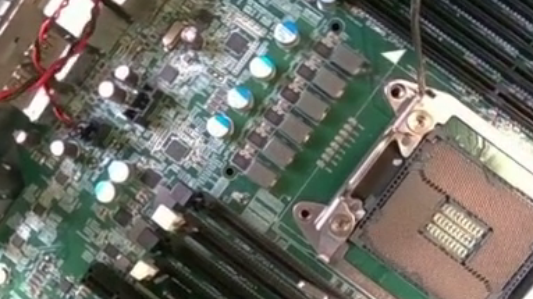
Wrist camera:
Operator: How wide does the hand have to open to take the chip socket at (448, 225) in inches? Answer in JSON.
Robot: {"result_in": 2.3}
